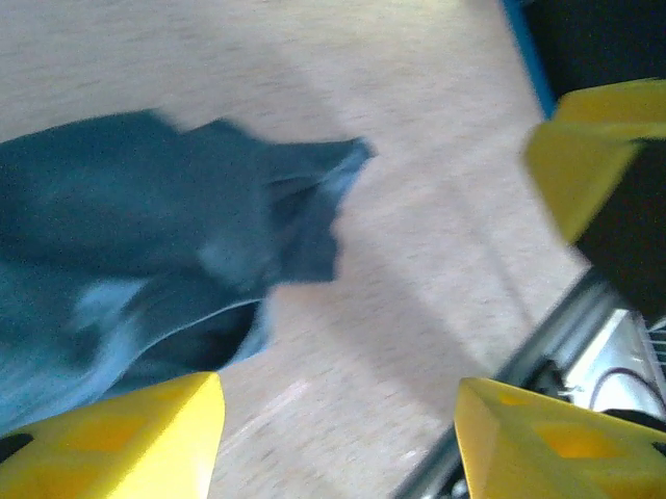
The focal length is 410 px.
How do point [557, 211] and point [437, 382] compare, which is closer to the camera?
Point [557, 211], I think.
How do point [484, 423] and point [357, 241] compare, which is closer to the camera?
Point [484, 423], I think.
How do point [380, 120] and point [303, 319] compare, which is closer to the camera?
Point [303, 319], I think.
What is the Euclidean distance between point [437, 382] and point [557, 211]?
Best guess: 0.267 meters.
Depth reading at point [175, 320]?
I'd say 0.213 meters.
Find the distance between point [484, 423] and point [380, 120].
About 0.316 meters, straight-line.
